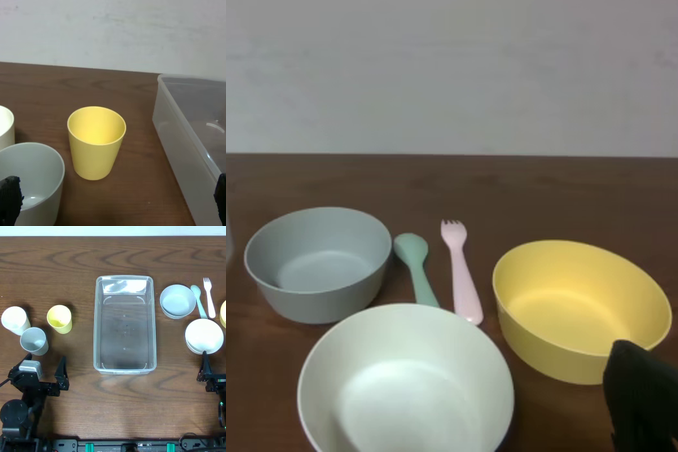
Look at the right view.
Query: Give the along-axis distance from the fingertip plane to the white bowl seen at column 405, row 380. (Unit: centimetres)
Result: 14.2 centimetres
